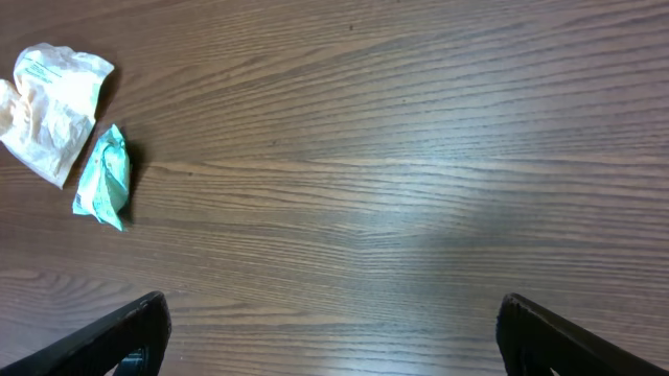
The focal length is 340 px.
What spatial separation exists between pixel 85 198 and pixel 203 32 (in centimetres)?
25.2

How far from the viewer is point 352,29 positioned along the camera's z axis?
1.151ft

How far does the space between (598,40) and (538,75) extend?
1.98 inches

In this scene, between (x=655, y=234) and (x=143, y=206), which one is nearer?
(x=655, y=234)

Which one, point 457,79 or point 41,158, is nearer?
point 457,79

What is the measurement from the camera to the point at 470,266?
31.0cm

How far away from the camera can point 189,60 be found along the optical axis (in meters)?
0.420

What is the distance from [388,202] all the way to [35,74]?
0.494 m

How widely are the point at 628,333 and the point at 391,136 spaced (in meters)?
0.254

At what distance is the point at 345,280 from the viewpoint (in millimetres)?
350

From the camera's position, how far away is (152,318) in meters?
0.087

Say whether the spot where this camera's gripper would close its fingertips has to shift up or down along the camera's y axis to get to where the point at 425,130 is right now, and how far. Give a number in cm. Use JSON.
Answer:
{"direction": "up", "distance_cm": 8.9}

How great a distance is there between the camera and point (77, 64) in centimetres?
45.3

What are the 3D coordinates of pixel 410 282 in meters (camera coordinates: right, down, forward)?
(0.076, 0.093, 0.328)

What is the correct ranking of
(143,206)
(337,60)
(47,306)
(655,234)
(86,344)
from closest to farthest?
(86,344) < (655,234) < (337,60) < (143,206) < (47,306)

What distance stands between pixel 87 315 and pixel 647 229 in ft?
2.142

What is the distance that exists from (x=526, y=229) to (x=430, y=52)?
185 mm

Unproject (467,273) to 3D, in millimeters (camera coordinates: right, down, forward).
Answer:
(125, 80, 311)

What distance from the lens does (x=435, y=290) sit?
1.050 ft

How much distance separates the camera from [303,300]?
0.365 metres

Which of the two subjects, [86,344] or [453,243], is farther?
[453,243]

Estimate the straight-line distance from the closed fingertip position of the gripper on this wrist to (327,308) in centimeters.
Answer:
27.7

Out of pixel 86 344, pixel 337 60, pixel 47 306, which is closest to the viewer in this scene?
pixel 86 344

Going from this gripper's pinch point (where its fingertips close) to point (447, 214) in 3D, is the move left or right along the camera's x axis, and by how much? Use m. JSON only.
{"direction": "right", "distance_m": 0.109}

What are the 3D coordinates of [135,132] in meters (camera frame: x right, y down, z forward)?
(-0.261, -0.072, 0.449)

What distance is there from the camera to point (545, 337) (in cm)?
7.4

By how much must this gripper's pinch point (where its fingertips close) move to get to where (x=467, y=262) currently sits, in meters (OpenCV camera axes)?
(0.126, 0.035, 0.216)
